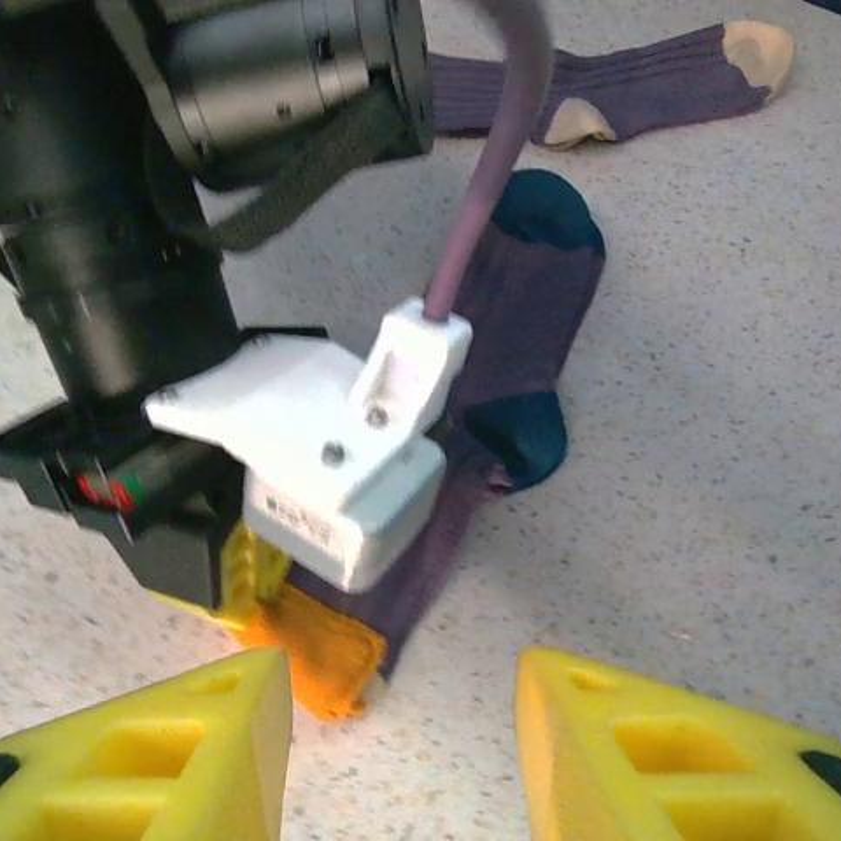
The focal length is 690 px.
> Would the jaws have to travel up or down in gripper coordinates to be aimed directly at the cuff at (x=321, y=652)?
down
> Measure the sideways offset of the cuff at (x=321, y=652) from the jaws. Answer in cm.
2.8 cm to the left
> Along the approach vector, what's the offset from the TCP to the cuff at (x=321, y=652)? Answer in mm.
120 mm
